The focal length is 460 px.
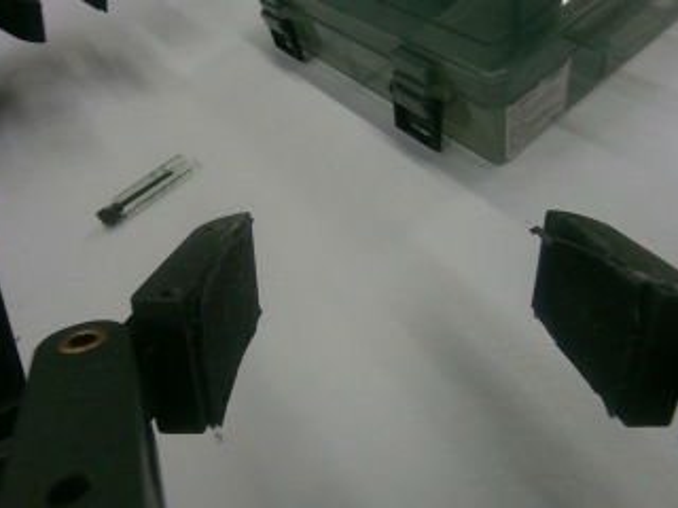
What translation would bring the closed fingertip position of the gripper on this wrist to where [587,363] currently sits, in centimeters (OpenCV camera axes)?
(3.2, 1.4, -2.8)

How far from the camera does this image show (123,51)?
1.167ft

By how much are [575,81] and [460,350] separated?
12.0 centimetres

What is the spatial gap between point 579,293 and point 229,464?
0.401ft

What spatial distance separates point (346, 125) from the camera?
230 millimetres

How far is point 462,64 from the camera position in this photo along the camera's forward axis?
0.528ft

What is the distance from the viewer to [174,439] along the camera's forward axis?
6.44 inches

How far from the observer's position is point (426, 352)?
152mm

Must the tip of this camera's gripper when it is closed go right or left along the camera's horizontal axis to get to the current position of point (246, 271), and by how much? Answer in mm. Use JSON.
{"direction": "left", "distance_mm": 34}

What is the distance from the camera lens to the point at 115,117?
0.30 meters

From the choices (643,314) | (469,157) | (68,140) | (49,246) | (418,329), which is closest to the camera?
(643,314)

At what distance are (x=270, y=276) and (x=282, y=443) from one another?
67mm

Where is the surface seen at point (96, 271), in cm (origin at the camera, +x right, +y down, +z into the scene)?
(-11.6, 0.9, 22.6)

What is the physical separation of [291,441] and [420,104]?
5.29 inches

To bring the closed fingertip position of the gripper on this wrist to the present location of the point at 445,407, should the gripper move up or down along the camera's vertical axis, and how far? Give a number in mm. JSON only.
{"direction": "down", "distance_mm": 41}

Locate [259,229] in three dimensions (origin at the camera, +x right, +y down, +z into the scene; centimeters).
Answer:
(-3.5, -1.1, 20.8)

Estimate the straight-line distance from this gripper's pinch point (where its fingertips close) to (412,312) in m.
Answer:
0.05

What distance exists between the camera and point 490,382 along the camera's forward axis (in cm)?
14.1

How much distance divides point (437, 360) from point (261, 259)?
0.287 feet

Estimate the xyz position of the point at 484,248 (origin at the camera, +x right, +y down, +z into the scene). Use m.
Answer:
(0.054, -0.002, 0.168)

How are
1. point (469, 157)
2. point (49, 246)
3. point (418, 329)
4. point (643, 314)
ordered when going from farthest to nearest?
point (49, 246), point (469, 157), point (418, 329), point (643, 314)

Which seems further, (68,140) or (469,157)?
(68,140)

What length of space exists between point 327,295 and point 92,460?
0.422ft

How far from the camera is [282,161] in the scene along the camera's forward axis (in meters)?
0.23

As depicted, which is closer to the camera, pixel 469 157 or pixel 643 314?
pixel 643 314

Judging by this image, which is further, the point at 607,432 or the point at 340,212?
the point at 340,212

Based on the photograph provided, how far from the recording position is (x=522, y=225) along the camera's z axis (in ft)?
0.55
